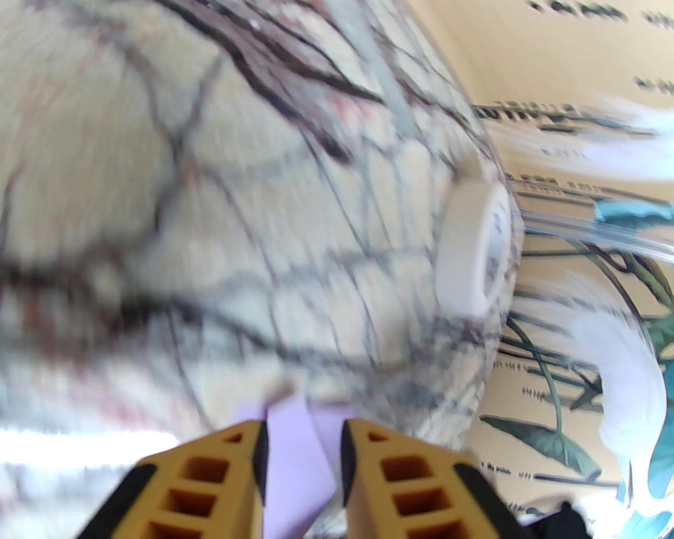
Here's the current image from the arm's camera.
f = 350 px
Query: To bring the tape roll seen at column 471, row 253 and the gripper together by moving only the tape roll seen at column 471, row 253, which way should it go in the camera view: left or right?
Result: left
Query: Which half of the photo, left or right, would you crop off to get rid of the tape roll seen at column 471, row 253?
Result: right
